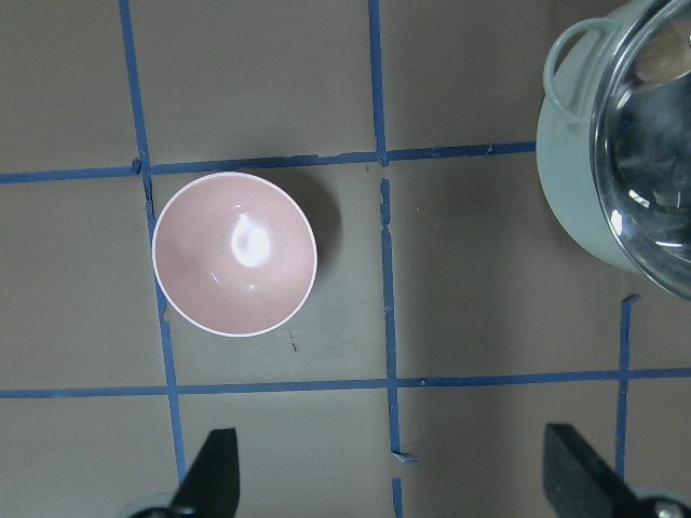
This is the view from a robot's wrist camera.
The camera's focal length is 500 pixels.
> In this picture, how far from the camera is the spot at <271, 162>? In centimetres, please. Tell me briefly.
The depth is 49.8 cm.
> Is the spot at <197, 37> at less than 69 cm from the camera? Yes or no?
yes
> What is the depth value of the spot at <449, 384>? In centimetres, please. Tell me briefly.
About 53.1 cm from the camera.
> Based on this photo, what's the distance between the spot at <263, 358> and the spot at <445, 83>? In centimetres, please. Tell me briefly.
My estimate is 33.6 cm.
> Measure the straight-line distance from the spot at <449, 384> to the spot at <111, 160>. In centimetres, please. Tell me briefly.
Straight line: 42.0 cm.
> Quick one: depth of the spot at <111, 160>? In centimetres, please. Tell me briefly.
Roughly 50.6 cm from the viewpoint.
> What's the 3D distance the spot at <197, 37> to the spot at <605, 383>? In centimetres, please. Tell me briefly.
Roughly 54.0 cm.
